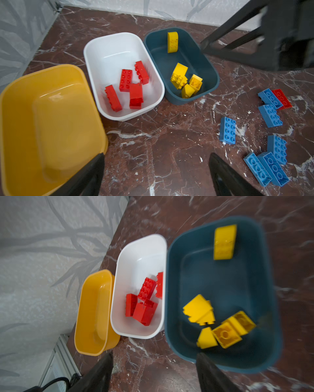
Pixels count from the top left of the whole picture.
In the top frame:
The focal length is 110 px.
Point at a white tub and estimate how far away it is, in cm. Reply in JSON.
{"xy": [119, 44], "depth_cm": 35.7}
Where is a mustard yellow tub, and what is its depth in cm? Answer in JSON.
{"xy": [50, 119], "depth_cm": 27.9}
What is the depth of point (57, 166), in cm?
24.3
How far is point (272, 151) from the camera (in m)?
0.298
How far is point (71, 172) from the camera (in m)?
0.241
